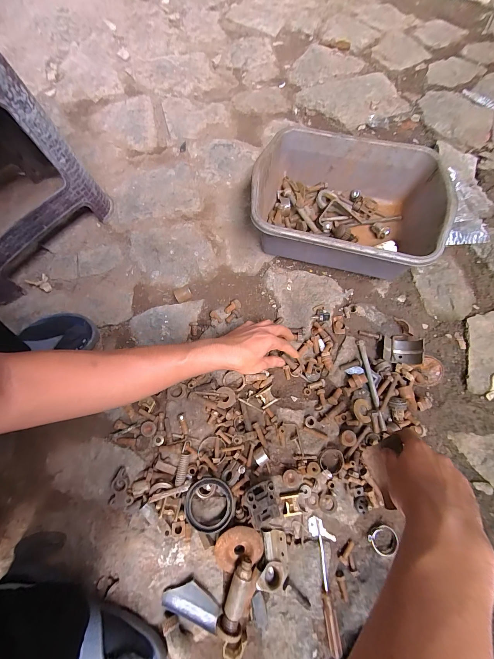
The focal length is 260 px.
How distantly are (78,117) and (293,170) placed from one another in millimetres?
589

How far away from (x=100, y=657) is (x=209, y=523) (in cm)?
17.6

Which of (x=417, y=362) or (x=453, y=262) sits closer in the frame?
(x=417, y=362)

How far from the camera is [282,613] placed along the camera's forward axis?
36.6cm

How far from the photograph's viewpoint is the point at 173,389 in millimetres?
462

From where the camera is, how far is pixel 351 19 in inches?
31.31

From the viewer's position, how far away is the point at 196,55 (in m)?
0.76

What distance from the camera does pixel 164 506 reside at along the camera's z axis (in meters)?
0.39

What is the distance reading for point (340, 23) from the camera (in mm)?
781

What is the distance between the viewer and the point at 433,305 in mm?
511

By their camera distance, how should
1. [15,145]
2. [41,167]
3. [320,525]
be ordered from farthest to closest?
1. [41,167]
2. [15,145]
3. [320,525]

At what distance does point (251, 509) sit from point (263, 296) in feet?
1.19

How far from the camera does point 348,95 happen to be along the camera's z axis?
0.66 meters

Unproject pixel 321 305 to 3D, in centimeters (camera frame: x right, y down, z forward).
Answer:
(14.3, -4.6, 49.9)

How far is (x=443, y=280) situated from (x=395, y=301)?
107mm

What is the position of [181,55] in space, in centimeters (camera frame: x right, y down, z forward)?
(-18.8, -78.9, 75.1)

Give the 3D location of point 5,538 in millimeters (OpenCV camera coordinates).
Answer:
(-366, 317, 395)

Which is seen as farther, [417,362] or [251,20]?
[251,20]

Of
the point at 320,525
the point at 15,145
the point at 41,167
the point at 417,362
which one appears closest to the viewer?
the point at 320,525

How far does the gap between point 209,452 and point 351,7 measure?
4.380 feet

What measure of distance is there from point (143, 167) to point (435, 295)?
71.5cm

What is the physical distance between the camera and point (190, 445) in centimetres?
43.5

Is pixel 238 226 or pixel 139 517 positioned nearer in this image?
pixel 139 517
